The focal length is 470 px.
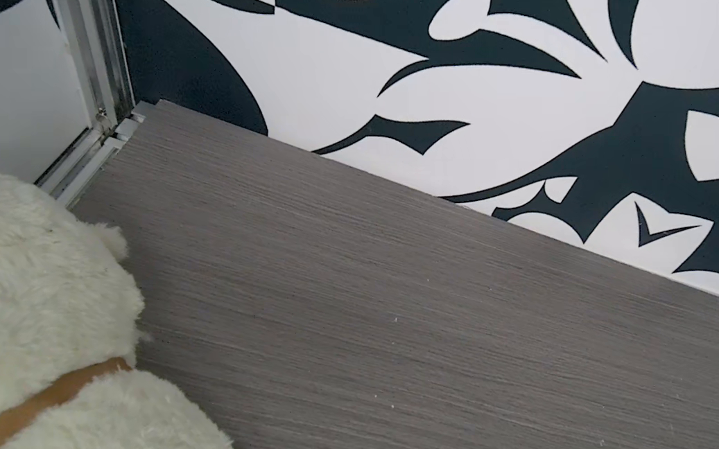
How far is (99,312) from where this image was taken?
0.278 meters

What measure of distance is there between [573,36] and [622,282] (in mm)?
256

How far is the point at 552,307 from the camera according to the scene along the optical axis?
444 mm

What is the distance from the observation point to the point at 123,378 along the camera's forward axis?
25.1cm

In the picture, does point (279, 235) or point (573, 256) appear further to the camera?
point (573, 256)

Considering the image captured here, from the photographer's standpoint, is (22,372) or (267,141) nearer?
(22,372)

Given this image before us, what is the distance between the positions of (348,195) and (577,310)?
0.857 feet

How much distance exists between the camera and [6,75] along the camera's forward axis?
419 mm

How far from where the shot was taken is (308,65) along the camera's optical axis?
0.473 m

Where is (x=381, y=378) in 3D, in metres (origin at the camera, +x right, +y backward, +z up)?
(0.020, -0.364, -0.116)

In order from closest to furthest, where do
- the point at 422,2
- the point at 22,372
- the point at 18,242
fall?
1. the point at 22,372
2. the point at 18,242
3. the point at 422,2

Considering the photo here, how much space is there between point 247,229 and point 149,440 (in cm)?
22.6

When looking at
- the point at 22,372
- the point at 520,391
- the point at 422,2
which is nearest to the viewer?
the point at 22,372

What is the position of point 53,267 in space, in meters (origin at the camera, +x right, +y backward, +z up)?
(-0.161, -0.271, -0.024)

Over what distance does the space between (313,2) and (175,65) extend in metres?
0.162

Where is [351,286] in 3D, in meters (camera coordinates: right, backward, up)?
(-0.004, -0.416, -0.053)

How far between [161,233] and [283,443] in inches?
7.71

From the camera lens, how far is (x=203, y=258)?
40.5 centimetres

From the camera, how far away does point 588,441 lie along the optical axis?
360mm

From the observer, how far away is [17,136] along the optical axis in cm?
44.2

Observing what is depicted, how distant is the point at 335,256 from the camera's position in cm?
43.4

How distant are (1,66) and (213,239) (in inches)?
7.75
